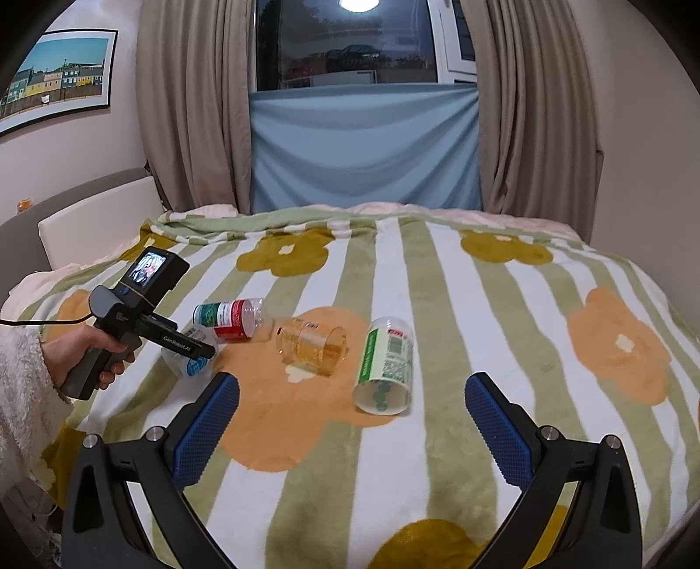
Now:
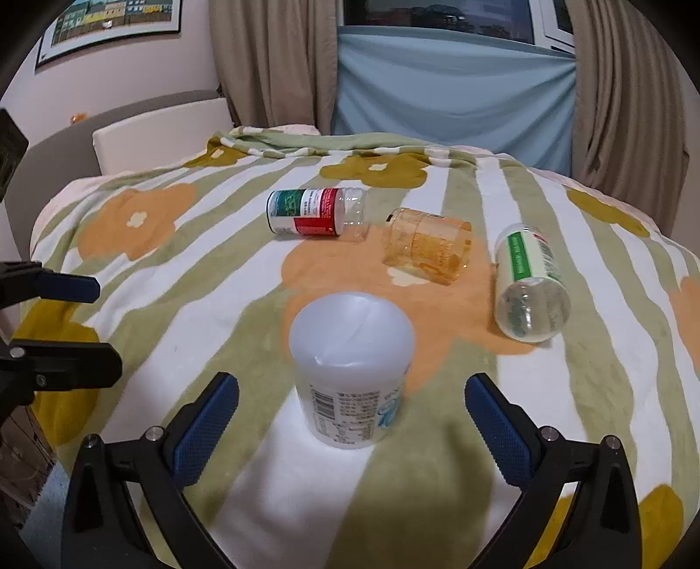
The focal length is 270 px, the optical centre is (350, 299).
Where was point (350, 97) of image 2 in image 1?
[265, 165]
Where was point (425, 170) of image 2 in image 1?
[327, 247]
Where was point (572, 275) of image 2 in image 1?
[449, 337]
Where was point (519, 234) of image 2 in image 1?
[375, 332]
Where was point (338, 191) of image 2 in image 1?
[244, 303]
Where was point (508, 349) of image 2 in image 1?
[371, 423]
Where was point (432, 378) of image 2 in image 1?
[312, 450]
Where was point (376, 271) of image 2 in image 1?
[276, 371]
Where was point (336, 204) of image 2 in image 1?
[243, 315]
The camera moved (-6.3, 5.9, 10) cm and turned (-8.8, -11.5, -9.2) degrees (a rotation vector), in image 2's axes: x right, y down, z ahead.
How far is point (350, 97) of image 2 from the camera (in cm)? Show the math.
Same point in image 1: (265, 165)
Lens distortion: too large to triangulate
Depth ≈ 94.1 cm
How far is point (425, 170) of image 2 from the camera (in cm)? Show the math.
Same point in image 1: (327, 247)
Lens distortion: too large to triangulate
Depth ≈ 53.0 cm
